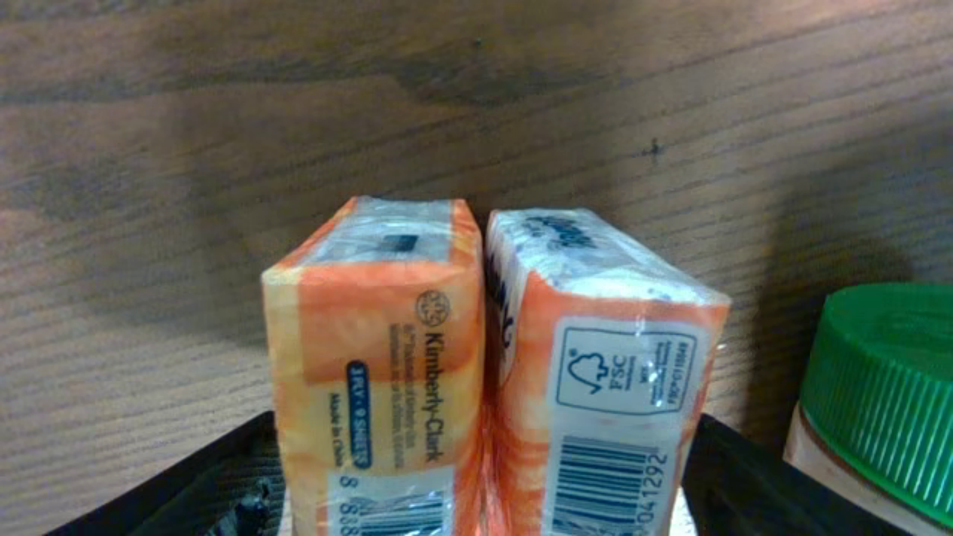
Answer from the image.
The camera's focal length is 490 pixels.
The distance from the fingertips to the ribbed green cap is 2.9 inches.
